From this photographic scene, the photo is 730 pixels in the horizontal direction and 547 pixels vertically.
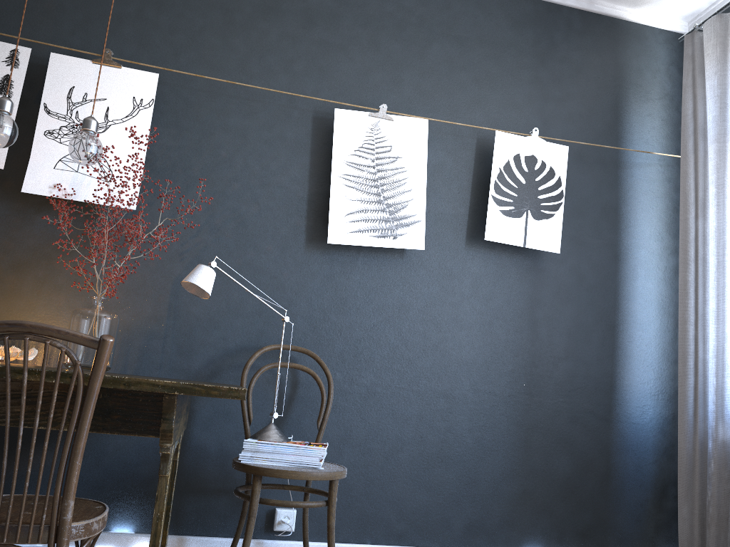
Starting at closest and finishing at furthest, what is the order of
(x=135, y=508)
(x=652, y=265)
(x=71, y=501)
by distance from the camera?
(x=71, y=501) → (x=135, y=508) → (x=652, y=265)

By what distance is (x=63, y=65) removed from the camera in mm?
2753

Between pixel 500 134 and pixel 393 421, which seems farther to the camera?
pixel 500 134

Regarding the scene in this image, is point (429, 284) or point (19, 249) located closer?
point (19, 249)

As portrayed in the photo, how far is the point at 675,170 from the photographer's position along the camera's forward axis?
349 centimetres

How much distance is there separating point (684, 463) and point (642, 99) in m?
1.95

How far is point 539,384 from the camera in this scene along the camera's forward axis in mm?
3122

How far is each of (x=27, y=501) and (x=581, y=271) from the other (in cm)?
266

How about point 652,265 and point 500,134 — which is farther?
point 652,265

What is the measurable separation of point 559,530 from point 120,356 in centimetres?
219

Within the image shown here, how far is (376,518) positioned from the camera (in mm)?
2856

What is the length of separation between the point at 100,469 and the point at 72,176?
124 centimetres

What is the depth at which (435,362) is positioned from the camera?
302 centimetres

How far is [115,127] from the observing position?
276cm

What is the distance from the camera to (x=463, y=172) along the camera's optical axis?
3.20 m

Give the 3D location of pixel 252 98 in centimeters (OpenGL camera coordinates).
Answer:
(-54, 88, -302)

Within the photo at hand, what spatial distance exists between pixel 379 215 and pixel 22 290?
1.58m

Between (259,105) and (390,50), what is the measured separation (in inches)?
29.1

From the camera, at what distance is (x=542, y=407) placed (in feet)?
10.2

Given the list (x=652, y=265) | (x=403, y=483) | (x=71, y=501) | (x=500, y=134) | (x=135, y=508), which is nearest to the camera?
(x=71, y=501)

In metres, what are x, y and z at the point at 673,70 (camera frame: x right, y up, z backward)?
(1.75, 1.21, -3.58)

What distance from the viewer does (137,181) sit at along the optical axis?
108 inches

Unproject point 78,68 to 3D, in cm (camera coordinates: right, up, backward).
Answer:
(-126, 94, -277)
